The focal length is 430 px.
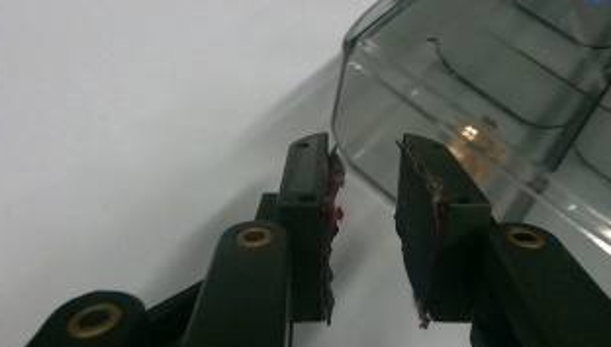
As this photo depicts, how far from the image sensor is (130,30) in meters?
0.164

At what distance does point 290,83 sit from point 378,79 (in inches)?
2.32

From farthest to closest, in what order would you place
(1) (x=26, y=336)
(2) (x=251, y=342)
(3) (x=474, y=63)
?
(3) (x=474, y=63), (1) (x=26, y=336), (2) (x=251, y=342)

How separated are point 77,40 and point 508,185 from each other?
162 millimetres

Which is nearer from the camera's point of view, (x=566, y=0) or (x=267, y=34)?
(x=267, y=34)

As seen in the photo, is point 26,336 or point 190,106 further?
point 190,106

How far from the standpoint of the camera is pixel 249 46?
0.164 m

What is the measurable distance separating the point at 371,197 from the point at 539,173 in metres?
0.062

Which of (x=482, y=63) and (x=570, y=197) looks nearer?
(x=570, y=197)

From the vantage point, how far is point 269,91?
155mm

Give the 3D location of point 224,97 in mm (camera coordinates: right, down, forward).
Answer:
(-29, -27, 152)

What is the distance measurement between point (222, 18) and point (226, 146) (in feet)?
0.198

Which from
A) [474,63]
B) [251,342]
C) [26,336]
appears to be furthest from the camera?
[474,63]

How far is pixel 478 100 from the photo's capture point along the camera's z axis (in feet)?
0.520

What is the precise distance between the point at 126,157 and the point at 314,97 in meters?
0.067

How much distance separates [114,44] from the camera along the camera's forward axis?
0.524ft

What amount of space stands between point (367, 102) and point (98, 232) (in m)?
0.085

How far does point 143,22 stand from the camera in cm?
16.6

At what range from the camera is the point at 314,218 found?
8.0 cm

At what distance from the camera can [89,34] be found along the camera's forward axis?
16.1cm

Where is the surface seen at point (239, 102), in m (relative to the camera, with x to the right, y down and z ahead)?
(-0.023, -0.025, 0.152)

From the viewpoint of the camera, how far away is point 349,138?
128mm

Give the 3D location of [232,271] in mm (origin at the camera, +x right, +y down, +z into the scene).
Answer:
(-11, 15, 67)
